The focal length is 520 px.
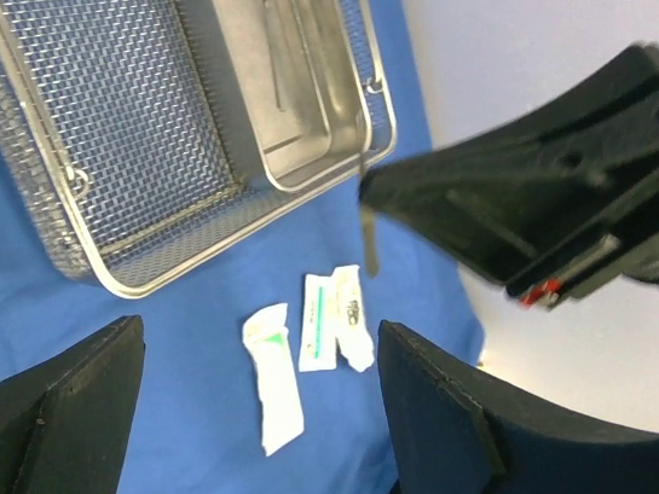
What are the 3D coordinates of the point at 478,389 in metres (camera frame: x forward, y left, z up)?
(0.093, -0.025, -0.025)

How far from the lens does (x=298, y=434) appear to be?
0.489 meters

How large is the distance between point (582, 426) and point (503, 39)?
0.663 metres

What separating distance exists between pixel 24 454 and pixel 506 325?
31.20 inches

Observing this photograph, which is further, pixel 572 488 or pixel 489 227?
pixel 489 227

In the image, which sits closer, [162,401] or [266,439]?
[162,401]

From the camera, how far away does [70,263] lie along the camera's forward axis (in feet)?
0.930

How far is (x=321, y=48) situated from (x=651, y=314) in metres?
0.521

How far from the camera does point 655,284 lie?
25.0 cm

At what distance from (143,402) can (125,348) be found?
263mm

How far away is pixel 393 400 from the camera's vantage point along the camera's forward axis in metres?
0.130

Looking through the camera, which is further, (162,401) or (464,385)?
(162,401)

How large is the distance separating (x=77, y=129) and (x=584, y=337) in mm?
688

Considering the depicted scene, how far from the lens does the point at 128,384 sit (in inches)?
5.00

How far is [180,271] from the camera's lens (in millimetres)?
311

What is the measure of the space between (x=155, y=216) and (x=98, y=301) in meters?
0.075

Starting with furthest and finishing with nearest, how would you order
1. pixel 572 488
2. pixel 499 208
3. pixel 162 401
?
pixel 162 401 → pixel 499 208 → pixel 572 488

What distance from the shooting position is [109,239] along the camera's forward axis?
341 millimetres

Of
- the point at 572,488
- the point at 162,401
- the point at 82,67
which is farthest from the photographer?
the point at 162,401

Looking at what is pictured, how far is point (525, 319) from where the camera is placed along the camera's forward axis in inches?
30.75

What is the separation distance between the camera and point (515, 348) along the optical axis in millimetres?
805

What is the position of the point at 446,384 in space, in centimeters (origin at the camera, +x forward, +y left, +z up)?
(9.6, -2.1, -2.5)

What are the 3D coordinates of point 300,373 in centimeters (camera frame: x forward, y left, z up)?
(49.7, 2.9, -12.1)
